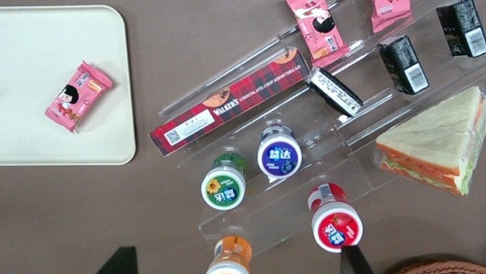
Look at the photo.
real length of the pink snack packet at <75, 101>: 11 centimeters.
gripper opening for the pink snack packet at <75, 101>: 5 centimeters.
the sandwich vs the tray at <29, 51> farther: The tray.
